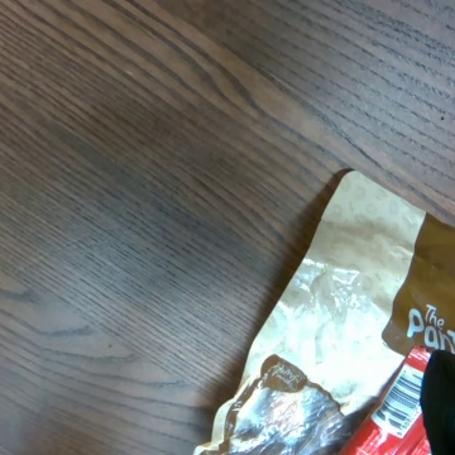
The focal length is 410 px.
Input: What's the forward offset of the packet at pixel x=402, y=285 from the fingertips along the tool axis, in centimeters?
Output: 8.9 cm.
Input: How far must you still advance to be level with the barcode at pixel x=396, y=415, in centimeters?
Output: 5.9 cm.
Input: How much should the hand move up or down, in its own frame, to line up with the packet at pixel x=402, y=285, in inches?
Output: Down: 1.4 in.
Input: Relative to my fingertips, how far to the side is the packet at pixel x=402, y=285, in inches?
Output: Right: 3.7 in.
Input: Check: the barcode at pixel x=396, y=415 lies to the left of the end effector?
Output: No.
